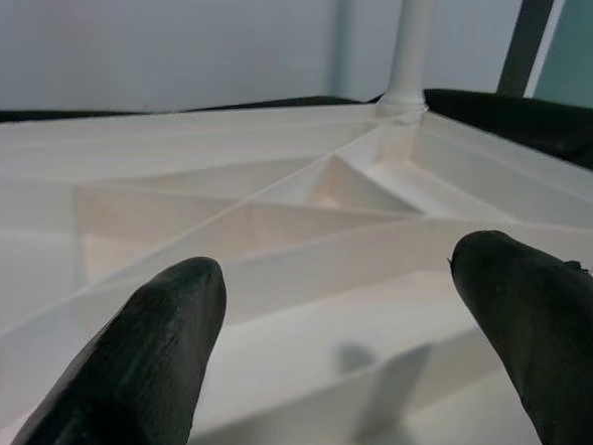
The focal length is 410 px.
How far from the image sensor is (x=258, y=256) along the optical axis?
0.163 meters

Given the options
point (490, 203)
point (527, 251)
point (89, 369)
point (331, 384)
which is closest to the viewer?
point (89, 369)

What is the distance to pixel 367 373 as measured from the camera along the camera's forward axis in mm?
120

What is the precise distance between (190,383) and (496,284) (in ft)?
0.214

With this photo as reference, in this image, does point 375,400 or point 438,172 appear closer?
point 375,400

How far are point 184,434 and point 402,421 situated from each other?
0.281 feet

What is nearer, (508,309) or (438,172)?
(508,309)

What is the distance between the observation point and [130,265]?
5.17 inches

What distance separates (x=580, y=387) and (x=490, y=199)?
227 mm

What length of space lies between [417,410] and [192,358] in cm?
9.1

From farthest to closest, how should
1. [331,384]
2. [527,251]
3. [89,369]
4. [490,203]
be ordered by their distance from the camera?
[490,203]
[331,384]
[527,251]
[89,369]

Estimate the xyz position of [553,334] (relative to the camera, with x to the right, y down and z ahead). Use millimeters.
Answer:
(44, 19, 68)

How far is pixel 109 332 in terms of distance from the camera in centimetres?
6.6

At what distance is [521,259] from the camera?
8.0cm

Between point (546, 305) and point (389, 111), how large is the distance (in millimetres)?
281

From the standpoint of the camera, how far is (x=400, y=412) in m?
0.133

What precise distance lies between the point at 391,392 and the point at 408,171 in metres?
0.220

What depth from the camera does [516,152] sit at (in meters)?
0.260

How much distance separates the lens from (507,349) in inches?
3.20

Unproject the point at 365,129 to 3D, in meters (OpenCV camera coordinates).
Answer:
(0.053, -0.071, 0.309)

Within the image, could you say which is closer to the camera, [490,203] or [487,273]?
[487,273]

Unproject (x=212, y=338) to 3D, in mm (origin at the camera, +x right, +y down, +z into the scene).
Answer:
(-18, 26, 91)

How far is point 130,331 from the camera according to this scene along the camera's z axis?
66 millimetres
